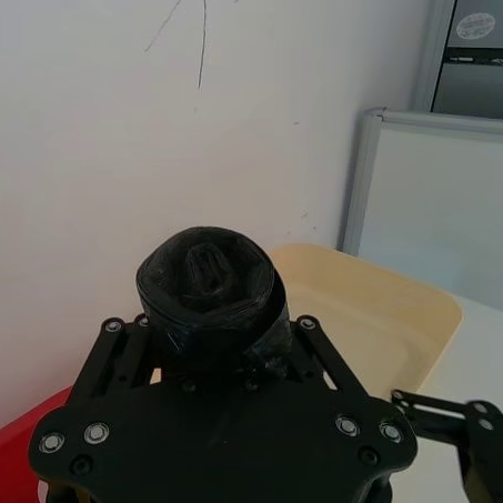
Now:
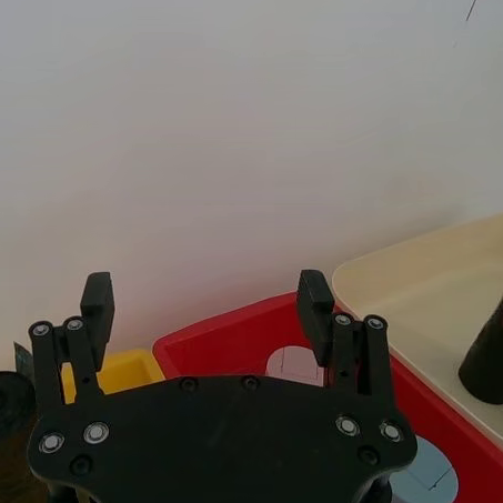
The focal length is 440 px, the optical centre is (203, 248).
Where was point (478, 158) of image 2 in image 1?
[253, 199]
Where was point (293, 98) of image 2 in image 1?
[33, 186]
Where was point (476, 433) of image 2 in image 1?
hidden
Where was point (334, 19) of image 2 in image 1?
[57, 105]
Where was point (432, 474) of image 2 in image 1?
out of view
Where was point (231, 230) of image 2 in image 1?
[1, 331]
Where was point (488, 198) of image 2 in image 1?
[275, 230]
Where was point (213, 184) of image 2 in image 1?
out of view
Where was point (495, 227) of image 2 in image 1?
[281, 258]
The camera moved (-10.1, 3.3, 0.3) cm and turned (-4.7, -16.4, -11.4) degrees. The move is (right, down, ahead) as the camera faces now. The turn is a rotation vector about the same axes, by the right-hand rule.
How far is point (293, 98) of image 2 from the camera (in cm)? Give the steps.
In image 1: (33, 186)
Lens distortion: small
Without the rotation = (33, 186) rotated by (4.7, 16.4, 11.4) degrees = (182, 135)
Disparity in x = 182 − 293 = -111 px
Pixels from centre = 182 − 203 = -21 px
Depth = (focal length × move right − pixels from centre × move ahead) ÷ disparity = (440 × (-10.1) − (-21) × 0.3) ÷ (-111) = (-4444 − (-6.3)) ÷ (-111) = -4437.7 ÷ (-111) = 40.0 cm
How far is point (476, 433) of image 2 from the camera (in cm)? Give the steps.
In image 1: hidden, so can't triangulate
Depth ≈ 30.6 cm
